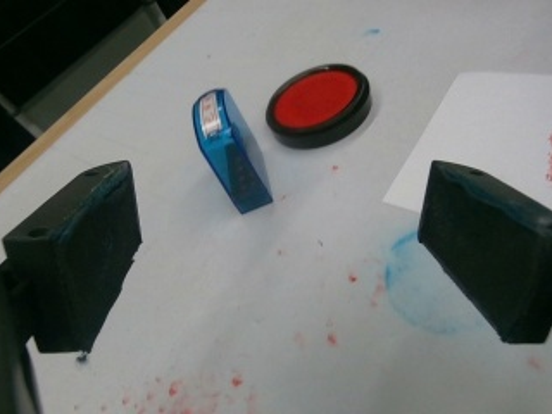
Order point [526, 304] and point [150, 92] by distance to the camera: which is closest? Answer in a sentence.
Pretty sure it's point [526, 304].
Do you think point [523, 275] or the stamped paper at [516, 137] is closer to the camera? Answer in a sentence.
The nearer one is point [523, 275].
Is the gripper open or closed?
The gripper is open.
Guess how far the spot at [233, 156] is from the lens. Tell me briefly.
190 millimetres or so.
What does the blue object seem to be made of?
Translucent plastic
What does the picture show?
Two dark gripper fingers are over a white, ink-stained table with a blue translucent stamp, a round red ink pad and a sheet of white paper.
